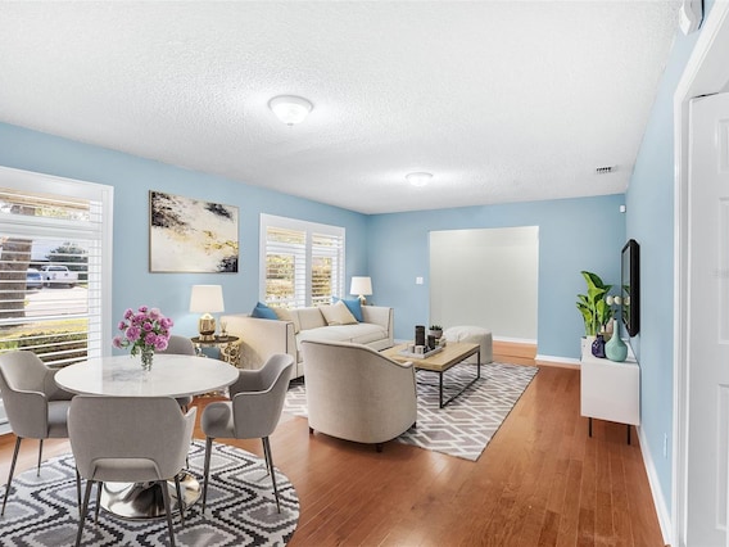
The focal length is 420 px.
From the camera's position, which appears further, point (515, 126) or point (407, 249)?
point (407, 249)

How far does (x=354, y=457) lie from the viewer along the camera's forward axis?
3060 mm

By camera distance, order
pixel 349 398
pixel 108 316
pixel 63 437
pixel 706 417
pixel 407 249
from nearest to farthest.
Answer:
pixel 706 417
pixel 63 437
pixel 349 398
pixel 108 316
pixel 407 249

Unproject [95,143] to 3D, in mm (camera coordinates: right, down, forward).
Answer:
(-2478, -1199, 3754)

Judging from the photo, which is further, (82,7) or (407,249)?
(407,249)

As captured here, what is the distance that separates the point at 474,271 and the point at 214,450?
6844mm

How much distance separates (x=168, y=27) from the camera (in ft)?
6.54

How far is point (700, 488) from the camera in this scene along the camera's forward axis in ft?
5.91

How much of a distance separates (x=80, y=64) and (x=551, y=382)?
5580 mm

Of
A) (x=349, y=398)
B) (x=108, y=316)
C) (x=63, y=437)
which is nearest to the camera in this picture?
(x=63, y=437)

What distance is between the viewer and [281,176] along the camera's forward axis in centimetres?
510

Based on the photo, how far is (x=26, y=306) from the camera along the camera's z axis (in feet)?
11.0

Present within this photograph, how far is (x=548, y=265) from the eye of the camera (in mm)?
6609

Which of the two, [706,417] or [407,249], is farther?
[407,249]

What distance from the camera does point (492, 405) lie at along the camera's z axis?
4.30 metres

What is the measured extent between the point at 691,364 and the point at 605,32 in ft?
5.21

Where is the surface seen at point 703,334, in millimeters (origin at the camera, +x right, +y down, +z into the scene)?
(1415, 255, 1800)

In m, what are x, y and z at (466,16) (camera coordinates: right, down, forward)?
(0.46, -1.17, 1.92)

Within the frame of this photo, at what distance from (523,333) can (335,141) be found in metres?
6.27

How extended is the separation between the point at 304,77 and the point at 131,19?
0.93 metres

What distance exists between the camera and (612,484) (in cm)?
273

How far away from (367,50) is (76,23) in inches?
55.8

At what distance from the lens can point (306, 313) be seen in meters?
6.04
